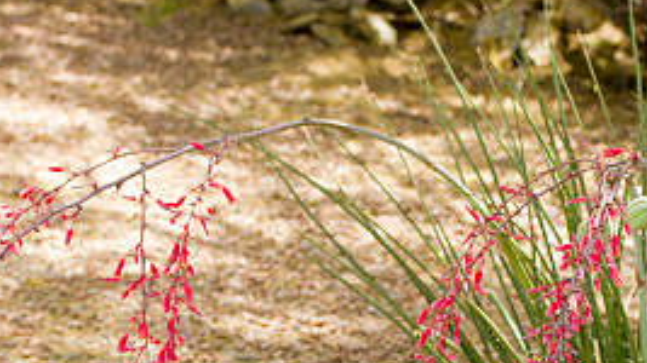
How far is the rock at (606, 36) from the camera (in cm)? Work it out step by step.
Edges: (577, 39), (629, 39)
Actual size ~ 16.4 cm
Size in pixels = 629 - 577 = 52 px
Focal length ~ 1430 px
Distance from the camera = focal length * actual size / size in pixels = 1430 * 16.4 / 52 = 451.0 cm
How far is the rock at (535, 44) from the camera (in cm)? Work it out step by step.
Edges: (539, 21), (539, 68)
Actual size ~ 14.8 cm
Size in pixels = 68 - 21 = 47 px
Distance from the camera = focal length * actual size / size in pixels = 1430 * 14.8 / 47 = 450.3 cm
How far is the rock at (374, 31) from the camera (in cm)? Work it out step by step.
Edges: (351, 22), (398, 35)
Actual size ~ 16.1 cm
Size in pixels = sqrt((398 - 351)**2 + (35 - 22)**2) = 49 px
Distance from the camera = focal length * actual size / size in pixels = 1430 * 16.1 / 49 = 469.9 cm
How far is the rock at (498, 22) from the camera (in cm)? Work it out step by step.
Edges: (475, 25), (524, 25)
Actual size ~ 15.5 cm
Size in pixels = 524 - 475 = 49 px
Distance from the camera = focal length * actual size / size in pixels = 1430 * 15.5 / 49 = 452.3 cm
